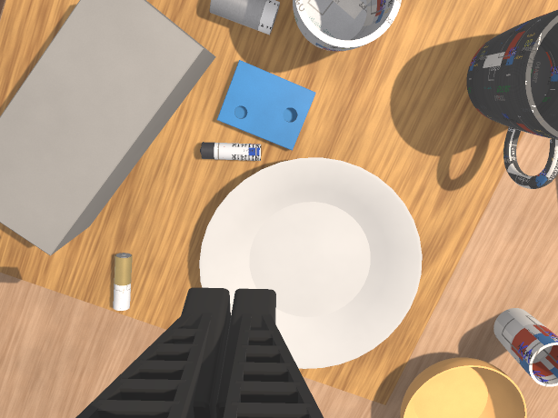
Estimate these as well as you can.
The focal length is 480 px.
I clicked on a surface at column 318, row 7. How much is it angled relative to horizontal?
0°

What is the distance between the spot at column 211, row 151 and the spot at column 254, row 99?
0.056 metres

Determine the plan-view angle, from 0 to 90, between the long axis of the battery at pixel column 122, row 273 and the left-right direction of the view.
84°

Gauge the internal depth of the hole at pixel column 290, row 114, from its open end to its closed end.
0.008 metres

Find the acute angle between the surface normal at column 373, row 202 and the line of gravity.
28°

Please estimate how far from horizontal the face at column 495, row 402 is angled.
41°

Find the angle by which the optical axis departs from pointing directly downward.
14°

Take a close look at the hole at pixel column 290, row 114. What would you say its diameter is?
0.012 metres

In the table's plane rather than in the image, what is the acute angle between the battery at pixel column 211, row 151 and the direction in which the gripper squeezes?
1°

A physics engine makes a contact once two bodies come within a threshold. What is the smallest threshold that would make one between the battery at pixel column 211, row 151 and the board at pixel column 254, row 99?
0.005 metres

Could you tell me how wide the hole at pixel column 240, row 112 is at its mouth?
0.011 metres

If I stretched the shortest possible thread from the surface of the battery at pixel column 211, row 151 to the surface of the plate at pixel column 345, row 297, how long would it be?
0.013 metres

